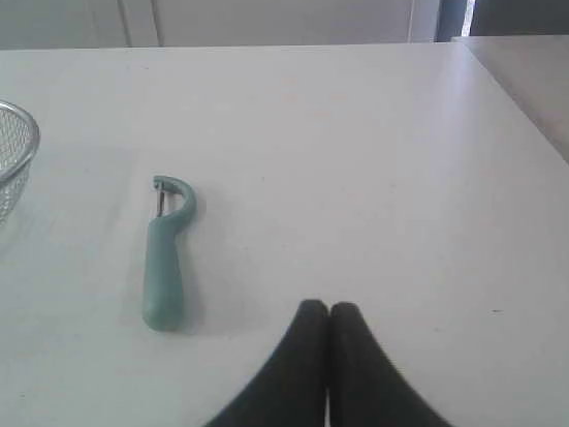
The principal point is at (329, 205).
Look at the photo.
camera frame (x right, y down, z forward): where is the handle relative to the fingertip point, in m? (-0.100, 0.022, 0.190)
